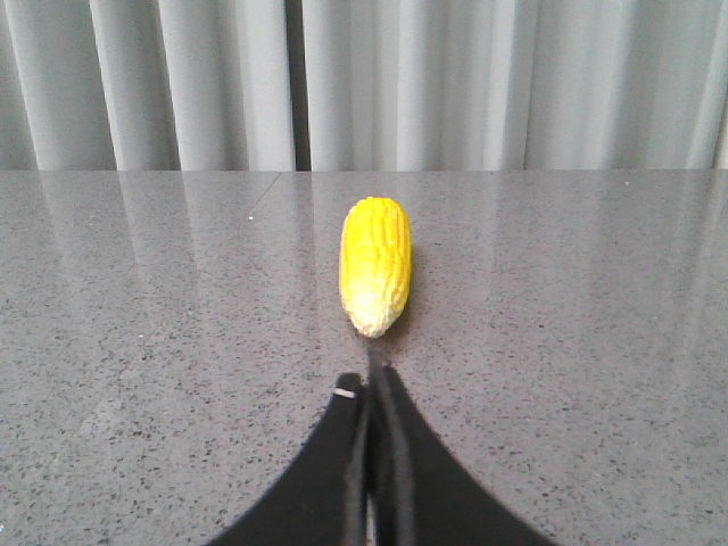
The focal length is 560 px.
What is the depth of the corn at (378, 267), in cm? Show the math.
Physical size ≈ 4.6 cm
Opposite edges: (339, 267), (411, 267)
Apparent size = 411 - 339 = 72 px
Distance = focal length · physical size / apparent size = 560 · 4.6 / 72 = 35.8 cm
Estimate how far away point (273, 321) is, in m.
0.36
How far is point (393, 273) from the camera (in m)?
0.33
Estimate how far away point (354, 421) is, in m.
0.09
